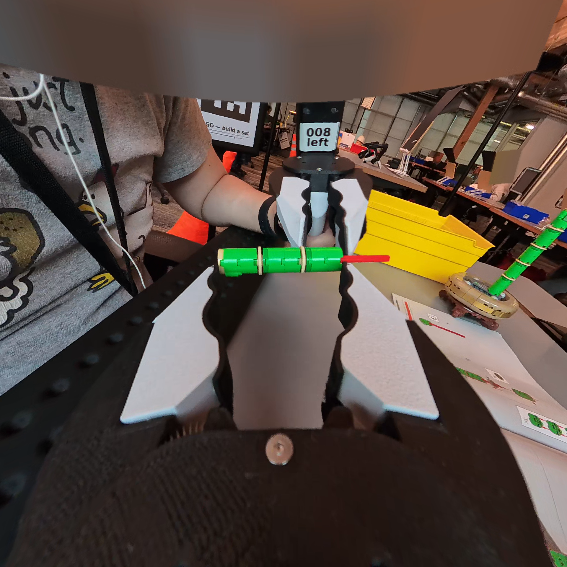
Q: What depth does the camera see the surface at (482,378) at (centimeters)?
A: 27.0 centimetres
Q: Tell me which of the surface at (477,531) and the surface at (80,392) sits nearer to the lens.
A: the surface at (477,531)
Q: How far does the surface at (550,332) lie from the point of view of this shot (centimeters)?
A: 44.2 centimetres
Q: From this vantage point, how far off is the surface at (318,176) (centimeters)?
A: 23.0 centimetres
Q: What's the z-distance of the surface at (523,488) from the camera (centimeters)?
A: 4.8 centimetres
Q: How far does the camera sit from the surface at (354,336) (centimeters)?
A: 8.3 centimetres
